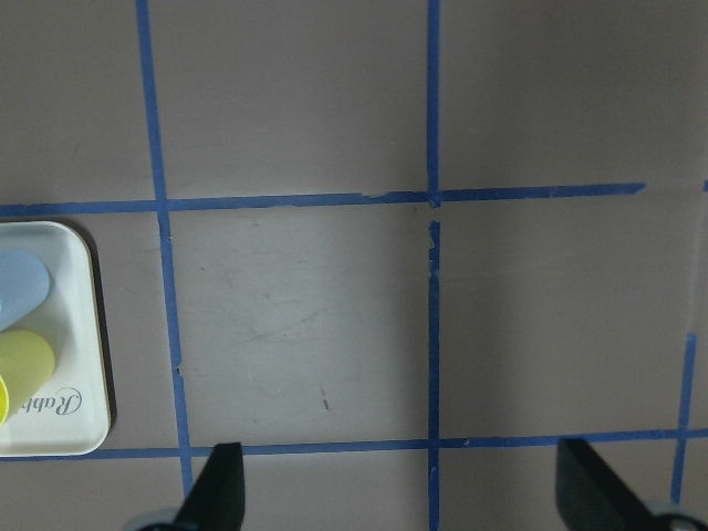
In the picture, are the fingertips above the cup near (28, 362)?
No.
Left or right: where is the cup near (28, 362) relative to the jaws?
Left, judging by the image.
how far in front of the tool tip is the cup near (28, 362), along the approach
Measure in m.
Roughly 0.28 m ahead of the tips.
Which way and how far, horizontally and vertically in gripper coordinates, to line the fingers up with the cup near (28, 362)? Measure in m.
Go 0.30 m left and 0.06 m down.
